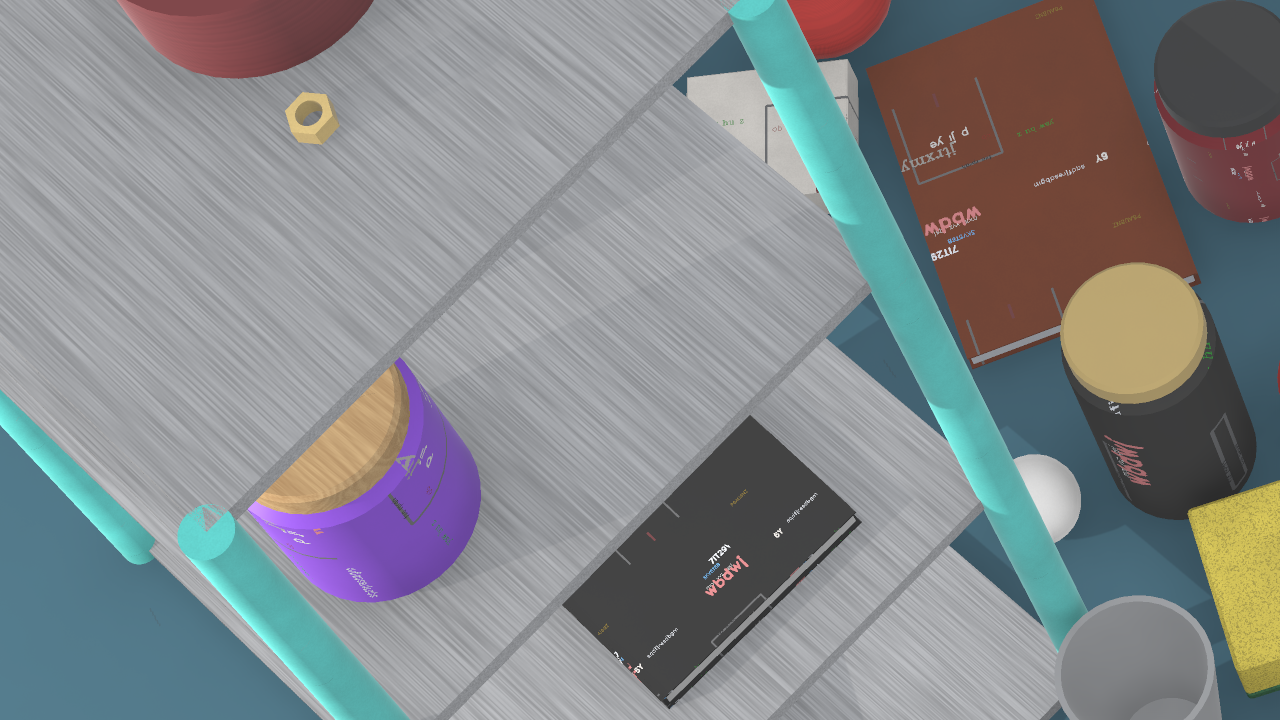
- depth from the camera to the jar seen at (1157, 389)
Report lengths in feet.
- 7.3ft
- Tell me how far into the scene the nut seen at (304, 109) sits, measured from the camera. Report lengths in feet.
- 5.8ft
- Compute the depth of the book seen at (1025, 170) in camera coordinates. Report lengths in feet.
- 8.0ft
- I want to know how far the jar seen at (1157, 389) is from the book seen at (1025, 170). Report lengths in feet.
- 0.8ft
